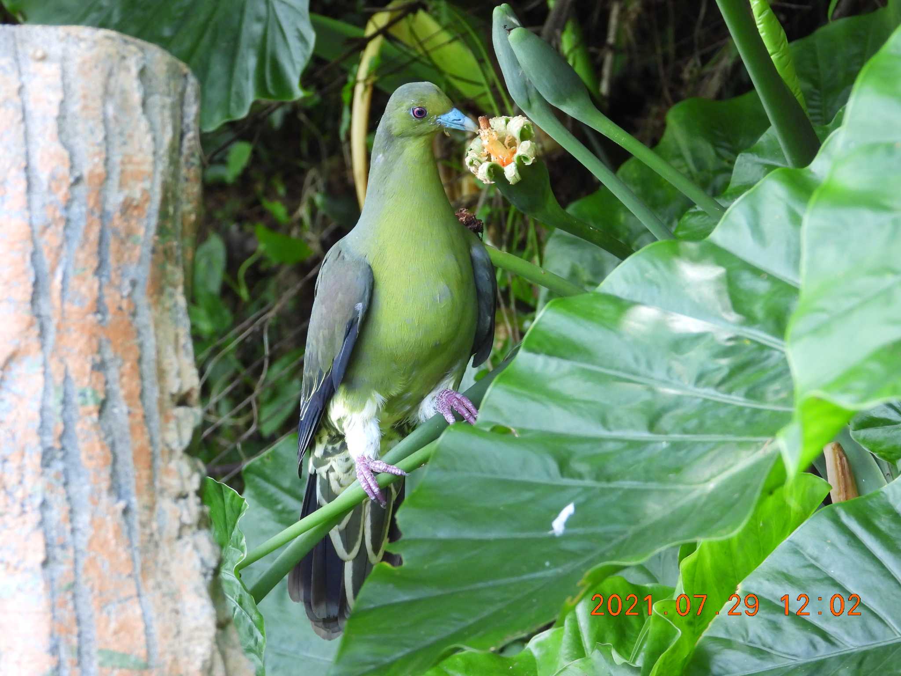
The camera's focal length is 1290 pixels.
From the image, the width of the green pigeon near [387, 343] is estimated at 102 millimeters.
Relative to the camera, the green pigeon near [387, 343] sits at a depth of 731 millimeters.
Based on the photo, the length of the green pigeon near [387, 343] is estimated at 320 millimeters.
